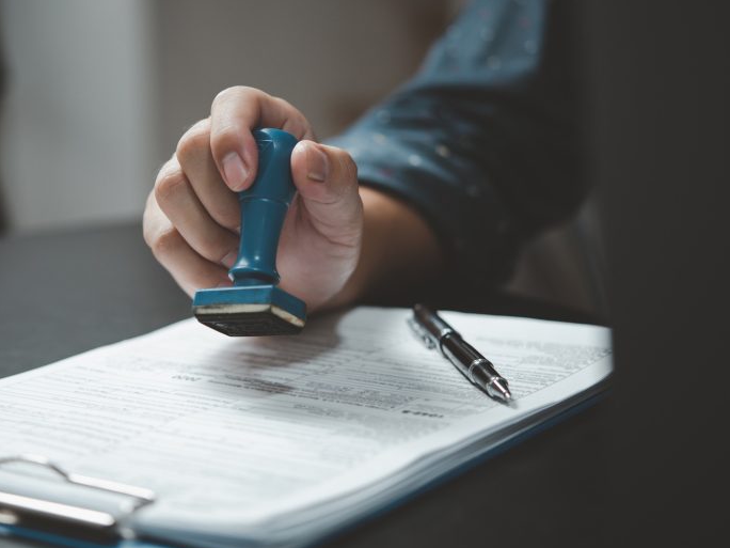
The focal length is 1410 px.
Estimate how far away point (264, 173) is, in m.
0.655
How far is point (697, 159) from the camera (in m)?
0.368
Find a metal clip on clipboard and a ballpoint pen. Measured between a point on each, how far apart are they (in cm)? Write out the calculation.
Metal clip on clipboard: pixel (3, 504), depth: about 47.9 cm
Ballpoint pen: pixel (458, 353), depth: about 63.0 cm
Difference in the image plane: about 17.9 cm
Depth difference = 63.0 - 47.9 = 15.1 cm
Total distance = sqrt(difference in the image plane^2 + depth difference^2) = sqrt(17.9^2 + 15.1^2) = 23.4 cm
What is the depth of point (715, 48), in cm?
36.3
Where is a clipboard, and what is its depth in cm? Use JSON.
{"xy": [104, 532], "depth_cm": 46.2}
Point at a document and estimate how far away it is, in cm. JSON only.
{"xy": [241, 422], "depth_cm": 55.4}
